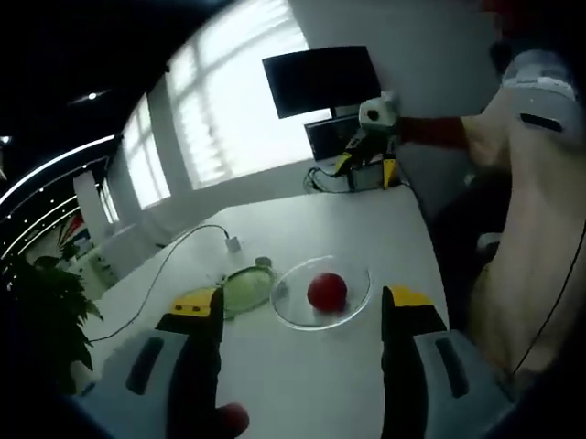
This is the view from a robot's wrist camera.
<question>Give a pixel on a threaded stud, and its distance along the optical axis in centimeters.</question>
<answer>Threaded stud not found.</answer>
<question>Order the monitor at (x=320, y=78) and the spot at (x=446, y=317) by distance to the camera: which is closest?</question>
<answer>The spot at (x=446, y=317).</answer>
